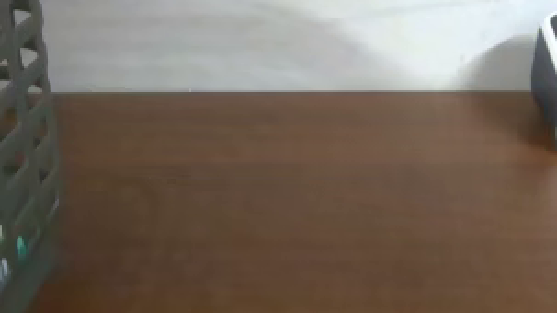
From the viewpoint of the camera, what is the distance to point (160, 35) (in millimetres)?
622

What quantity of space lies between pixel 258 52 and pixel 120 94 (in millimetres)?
153

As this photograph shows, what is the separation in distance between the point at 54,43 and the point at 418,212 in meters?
0.423

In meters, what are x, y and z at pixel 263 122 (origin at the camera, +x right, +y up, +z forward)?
(-0.013, 0.032, 0.570)

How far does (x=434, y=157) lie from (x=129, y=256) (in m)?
0.258

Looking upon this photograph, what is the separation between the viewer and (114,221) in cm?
43.4

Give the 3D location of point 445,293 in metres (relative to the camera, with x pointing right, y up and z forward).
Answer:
(0.101, -0.083, 0.353)

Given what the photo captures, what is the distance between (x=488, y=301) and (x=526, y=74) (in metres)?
0.343

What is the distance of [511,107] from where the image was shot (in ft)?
1.899

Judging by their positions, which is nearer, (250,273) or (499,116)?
(250,273)

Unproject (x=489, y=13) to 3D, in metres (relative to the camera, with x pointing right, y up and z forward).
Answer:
(0.209, 0.141, 0.582)

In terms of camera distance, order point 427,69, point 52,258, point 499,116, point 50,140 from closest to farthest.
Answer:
point 50,140, point 52,258, point 499,116, point 427,69

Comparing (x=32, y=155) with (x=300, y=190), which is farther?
(x=300, y=190)

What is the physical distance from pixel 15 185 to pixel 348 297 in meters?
0.192

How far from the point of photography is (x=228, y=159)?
51.1 centimetres

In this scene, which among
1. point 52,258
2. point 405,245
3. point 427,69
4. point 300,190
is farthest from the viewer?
point 427,69

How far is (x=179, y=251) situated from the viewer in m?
0.399

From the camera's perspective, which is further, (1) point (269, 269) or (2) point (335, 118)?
(2) point (335, 118)

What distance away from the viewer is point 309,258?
1.270ft

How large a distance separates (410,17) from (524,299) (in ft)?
1.090

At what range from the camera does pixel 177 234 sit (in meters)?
0.417

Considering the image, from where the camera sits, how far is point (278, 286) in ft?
1.197

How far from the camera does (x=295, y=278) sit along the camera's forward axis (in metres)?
0.371
